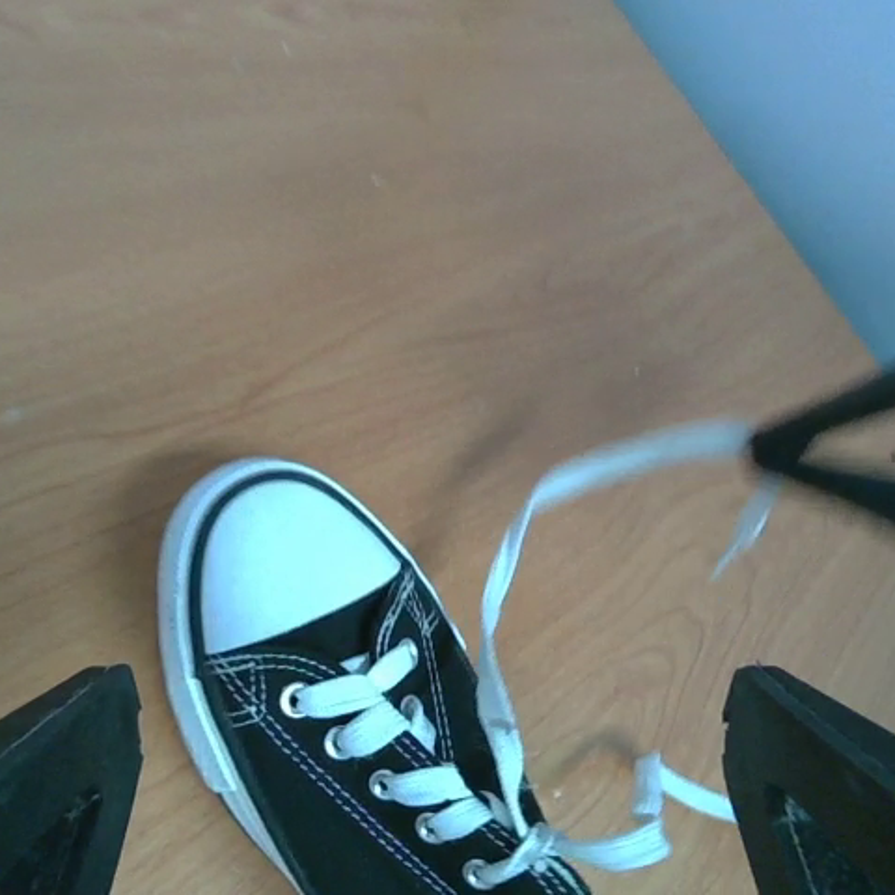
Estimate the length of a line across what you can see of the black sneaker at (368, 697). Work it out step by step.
Real size ≈ 8.7 cm
Edge pixels: (206, 780), (462, 650)
Size in the image = √((462 - 206)² + (780 - 650)²) = 287 px
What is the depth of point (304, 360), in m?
0.295
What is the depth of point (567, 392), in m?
0.367
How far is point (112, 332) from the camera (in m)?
0.258
